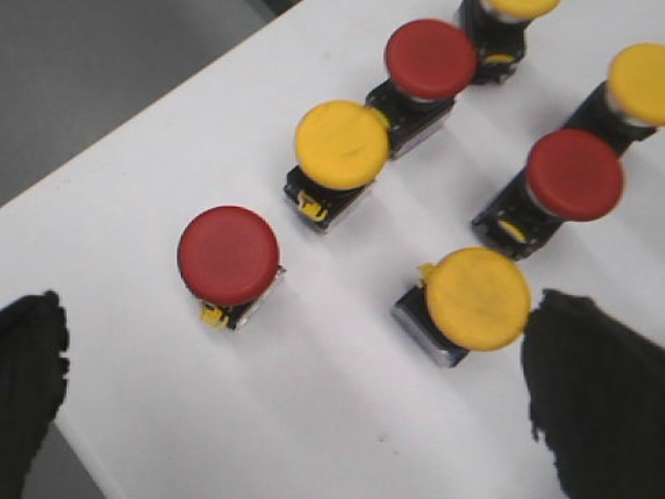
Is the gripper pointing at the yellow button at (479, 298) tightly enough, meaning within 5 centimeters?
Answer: Nope.
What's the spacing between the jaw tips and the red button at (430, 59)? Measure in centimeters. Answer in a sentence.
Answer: The Euclidean distance from the gripper fingertips to the red button at (430, 59) is 19.3 centimeters.
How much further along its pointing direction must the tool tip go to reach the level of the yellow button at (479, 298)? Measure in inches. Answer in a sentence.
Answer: The remaining forward travel before the fingers are even with the yellow button at (479, 298) is 4.7 inches.
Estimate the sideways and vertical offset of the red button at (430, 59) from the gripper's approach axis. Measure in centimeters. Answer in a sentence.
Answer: In the tool frame, pointing the fingers straight at the red button at (430, 59) calls for a shift of 5.7 centimeters to the right and 2.4 centimeters up.
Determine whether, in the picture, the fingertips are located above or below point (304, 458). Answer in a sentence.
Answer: In the picture, the fingertips are above point (304, 458).
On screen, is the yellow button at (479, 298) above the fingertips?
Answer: Yep.
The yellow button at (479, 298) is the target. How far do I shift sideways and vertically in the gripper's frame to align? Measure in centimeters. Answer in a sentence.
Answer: To line the gripper up with the yellow button at (479, 298) in its own frame, it should move 6.8 centimeters to the right and 5.3 centimeters down.
